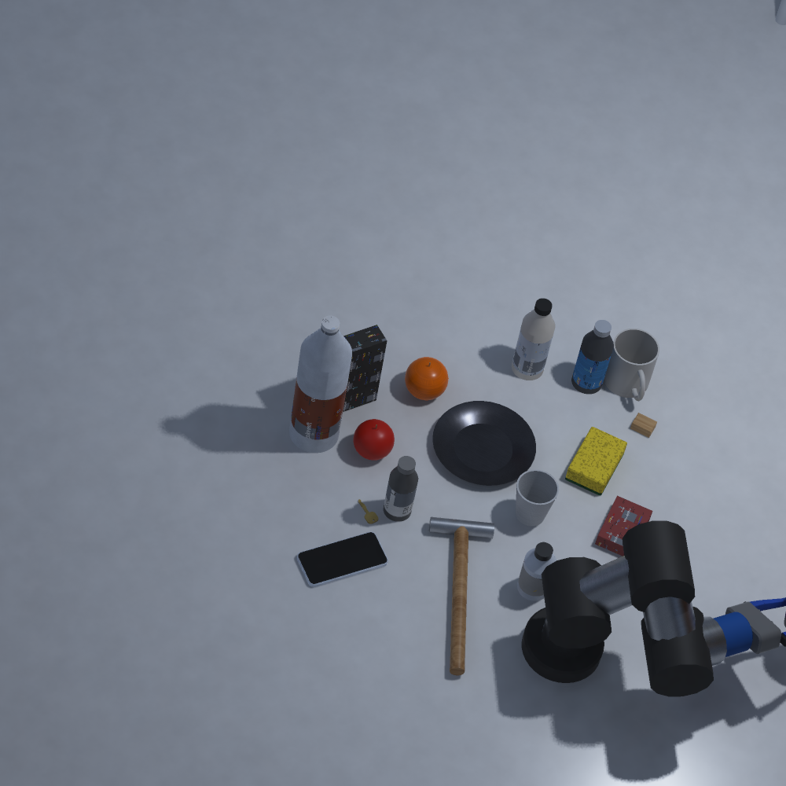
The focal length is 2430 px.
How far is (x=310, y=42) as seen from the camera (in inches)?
191.52

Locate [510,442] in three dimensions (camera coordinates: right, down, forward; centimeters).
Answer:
(20.9, 8.7, 431.3)

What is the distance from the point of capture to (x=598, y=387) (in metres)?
4.400

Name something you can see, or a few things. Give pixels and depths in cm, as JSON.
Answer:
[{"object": "mug", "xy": [632, 363], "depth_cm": 433.4}, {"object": "plate", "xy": [484, 442], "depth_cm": 430.6}]

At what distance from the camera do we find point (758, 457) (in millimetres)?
4361

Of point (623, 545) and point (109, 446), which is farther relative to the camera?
point (109, 446)

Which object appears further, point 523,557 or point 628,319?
point 628,319

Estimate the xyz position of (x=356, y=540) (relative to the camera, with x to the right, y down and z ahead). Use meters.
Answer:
(-0.062, 0.252, 4.143)

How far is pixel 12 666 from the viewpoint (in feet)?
12.885

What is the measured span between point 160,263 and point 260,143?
0.365 meters

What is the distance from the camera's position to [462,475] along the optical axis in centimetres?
424.1

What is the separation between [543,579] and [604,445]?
41.0 centimetres

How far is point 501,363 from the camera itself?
442.4cm

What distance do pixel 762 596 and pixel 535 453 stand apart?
468 millimetres

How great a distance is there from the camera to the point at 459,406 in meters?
4.330

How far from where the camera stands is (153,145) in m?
4.649

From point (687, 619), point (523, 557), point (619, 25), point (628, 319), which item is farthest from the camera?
point (619, 25)

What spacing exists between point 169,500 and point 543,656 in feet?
2.282
